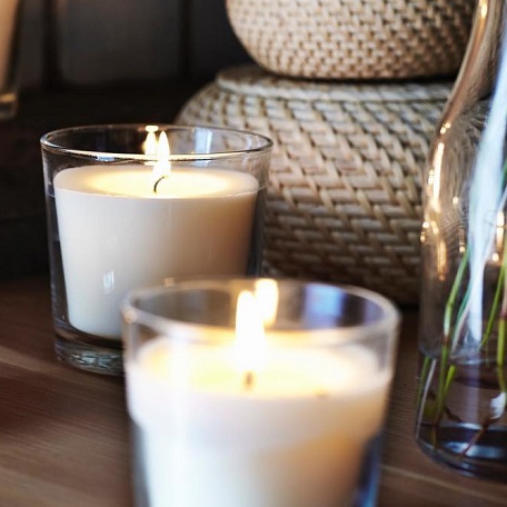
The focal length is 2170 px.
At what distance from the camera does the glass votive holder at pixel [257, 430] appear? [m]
Roughly 0.643 meters

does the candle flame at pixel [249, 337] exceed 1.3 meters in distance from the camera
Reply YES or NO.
NO

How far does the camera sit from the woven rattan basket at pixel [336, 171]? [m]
Roughly 0.978 meters

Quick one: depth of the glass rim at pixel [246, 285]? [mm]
Roughly 689 millimeters

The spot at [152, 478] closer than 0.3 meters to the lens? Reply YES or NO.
NO

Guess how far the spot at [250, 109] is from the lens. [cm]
Roughly 101.4 centimeters

